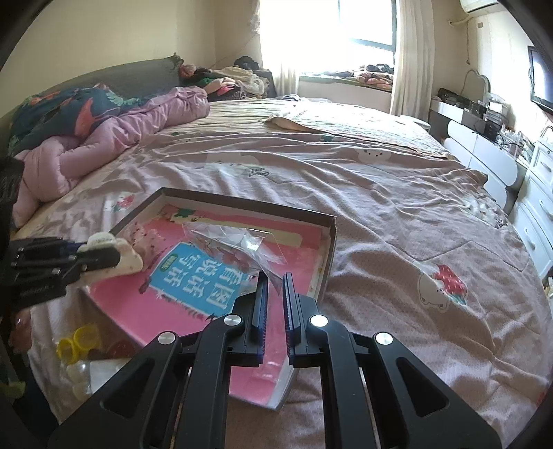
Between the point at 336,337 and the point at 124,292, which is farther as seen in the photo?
the point at 124,292

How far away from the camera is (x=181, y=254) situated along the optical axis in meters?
0.265

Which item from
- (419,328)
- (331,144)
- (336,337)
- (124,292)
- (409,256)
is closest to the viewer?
(336,337)

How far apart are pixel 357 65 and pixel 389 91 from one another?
0.580 meters

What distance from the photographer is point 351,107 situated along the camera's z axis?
126.0cm

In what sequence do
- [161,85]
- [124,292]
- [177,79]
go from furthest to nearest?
[177,79], [161,85], [124,292]

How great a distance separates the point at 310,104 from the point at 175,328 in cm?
148.1

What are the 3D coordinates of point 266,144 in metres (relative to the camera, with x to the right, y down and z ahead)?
(-0.022, -0.231, 0.563)

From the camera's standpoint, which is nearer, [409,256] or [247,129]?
[409,256]

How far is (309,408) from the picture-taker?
125mm

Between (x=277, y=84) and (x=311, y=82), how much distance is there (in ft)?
1.424

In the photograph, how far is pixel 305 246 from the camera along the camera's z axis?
0.275m

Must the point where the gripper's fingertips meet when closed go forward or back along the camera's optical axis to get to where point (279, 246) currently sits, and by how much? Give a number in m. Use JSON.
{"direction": "forward", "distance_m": 0.147}

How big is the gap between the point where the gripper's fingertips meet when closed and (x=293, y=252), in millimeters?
141

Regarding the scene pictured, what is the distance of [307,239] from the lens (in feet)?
0.926

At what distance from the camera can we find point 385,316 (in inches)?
7.37

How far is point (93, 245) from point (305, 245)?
0.799 ft

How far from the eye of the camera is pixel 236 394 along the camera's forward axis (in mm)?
139

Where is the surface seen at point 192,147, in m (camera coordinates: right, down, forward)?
(-0.252, -0.246, 0.591)

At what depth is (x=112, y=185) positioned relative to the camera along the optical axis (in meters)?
0.441

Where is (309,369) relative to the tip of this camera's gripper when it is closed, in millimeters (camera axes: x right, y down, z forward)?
(31, 92, 29)

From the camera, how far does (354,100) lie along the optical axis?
2.205m

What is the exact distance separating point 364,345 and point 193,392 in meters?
0.064

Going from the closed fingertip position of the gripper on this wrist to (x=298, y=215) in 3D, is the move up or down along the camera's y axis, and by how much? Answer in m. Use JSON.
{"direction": "up", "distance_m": 0.052}

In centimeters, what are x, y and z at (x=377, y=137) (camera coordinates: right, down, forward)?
(39.0, -33.9, 68.7)

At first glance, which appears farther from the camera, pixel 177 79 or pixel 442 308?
pixel 177 79

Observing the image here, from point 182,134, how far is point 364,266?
716mm
